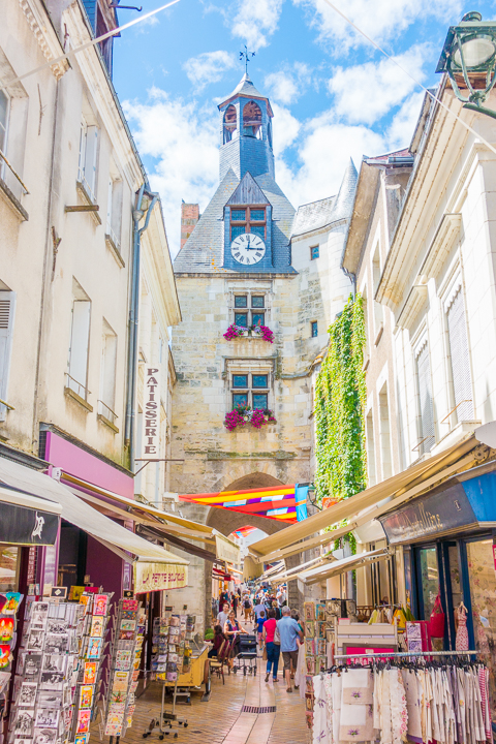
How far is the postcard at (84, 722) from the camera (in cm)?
493.9
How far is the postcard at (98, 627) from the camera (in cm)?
521.9
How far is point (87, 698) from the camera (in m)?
4.961
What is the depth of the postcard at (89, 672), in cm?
503.9
